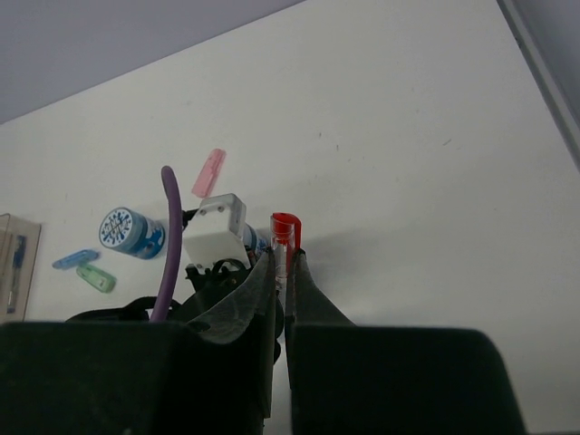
point (140,225) distance to camera: 515mm
farther target (point (507,320), point (248,344)): point (507,320)
point (507,29) distance from point (325,336): 602mm
farther from camera (point (207,100) vs point (325,336)): point (207,100)
nearest to cam (point (507,29)|point (13,164)): point (507,29)
point-to-point distance point (207,100)–point (140,225): 263mm
